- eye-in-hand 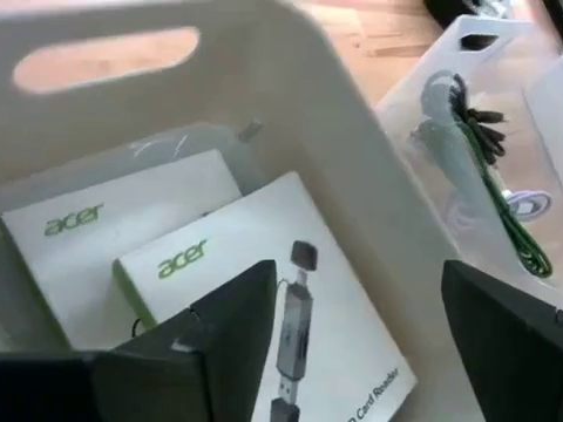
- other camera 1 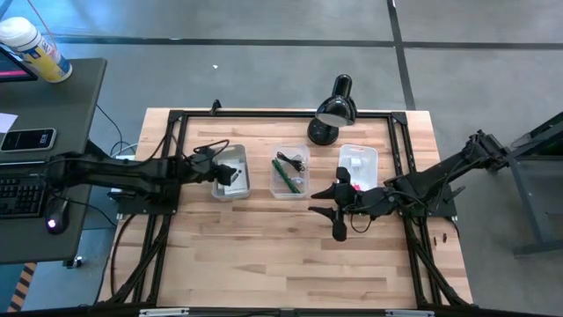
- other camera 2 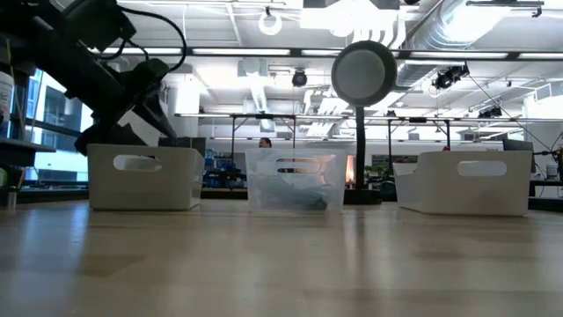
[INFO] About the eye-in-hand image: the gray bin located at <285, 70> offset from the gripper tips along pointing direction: 7.9 centimeters
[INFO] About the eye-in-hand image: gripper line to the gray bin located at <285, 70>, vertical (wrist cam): Up: 5.8 centimeters
